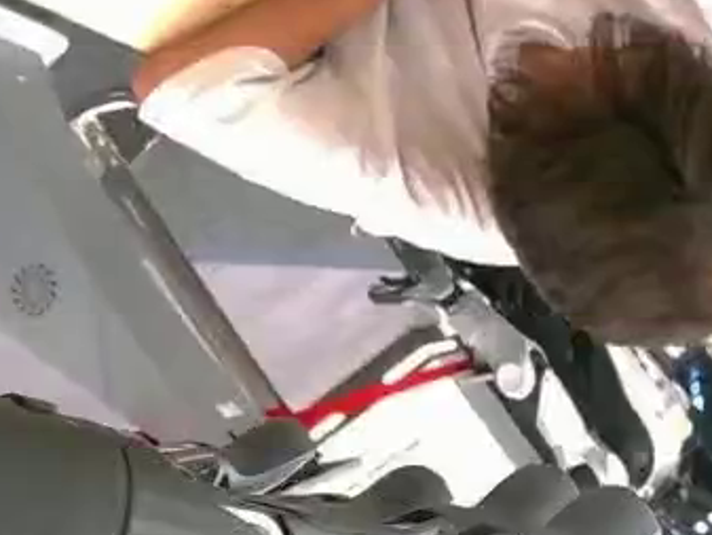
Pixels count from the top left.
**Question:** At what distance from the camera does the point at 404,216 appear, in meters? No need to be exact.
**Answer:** roughly 0.77 m

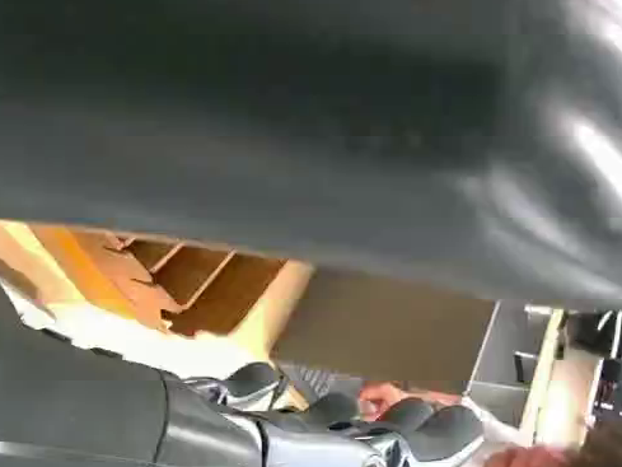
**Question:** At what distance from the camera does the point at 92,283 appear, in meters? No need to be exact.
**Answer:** roughly 0.38 m

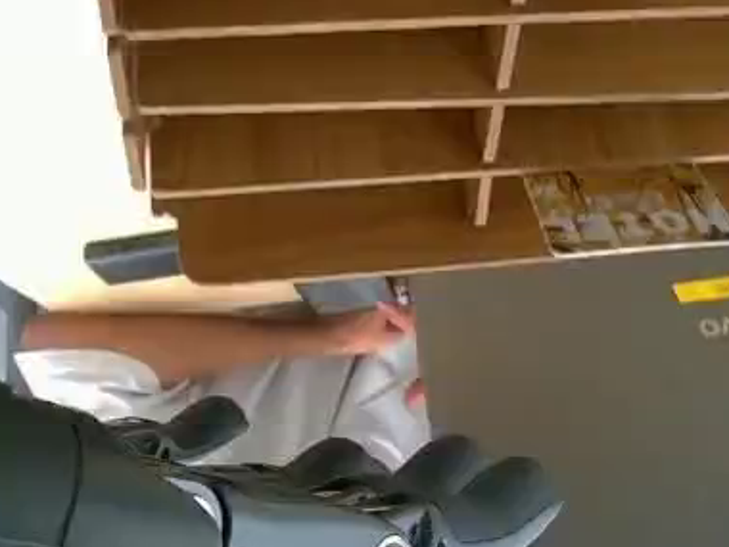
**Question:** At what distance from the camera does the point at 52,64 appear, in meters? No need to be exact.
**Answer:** roughly 0.36 m

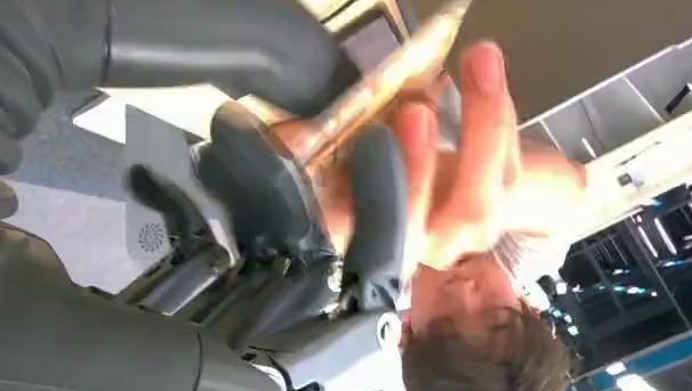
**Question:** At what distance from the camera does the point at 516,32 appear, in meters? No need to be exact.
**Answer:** roughly 0.38 m

